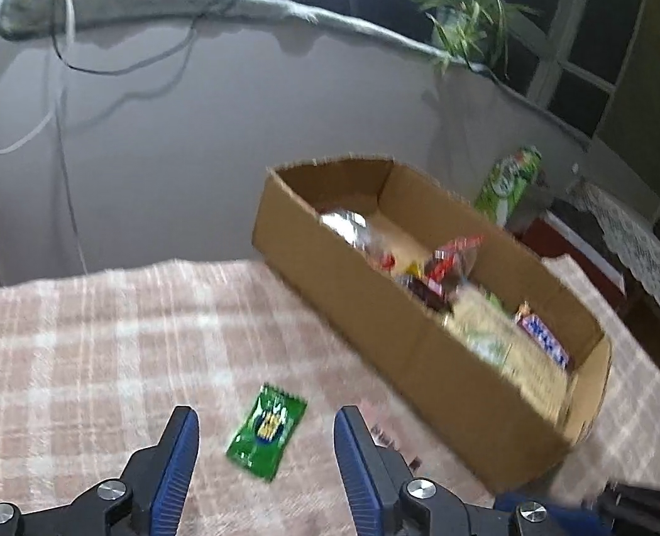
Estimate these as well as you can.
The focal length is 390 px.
**If I'm looking through this camera, how far away is the desk near (22, 376)? In centimeters, please. Just the number.**
14.5

**What is the depth value of the spot at pixel (469, 482)? In centimeters, please. Just the number.**
18.7

**Give me the depth of the green snack packet near (268, 433). In centimeters, please. Just the number.**
16.9

**Range to the spot at pixel (14, 269)? In centimeters, please. Just the number.**
54.0

**Estimate how far from the lens the cardboard box near (462, 376) is. In centimeters, please. Just the number.**
18.5

**Distance, the spot at pixel (14, 269) to the desk near (22, 376)? In centimeters, please. Just the number.**
58.2

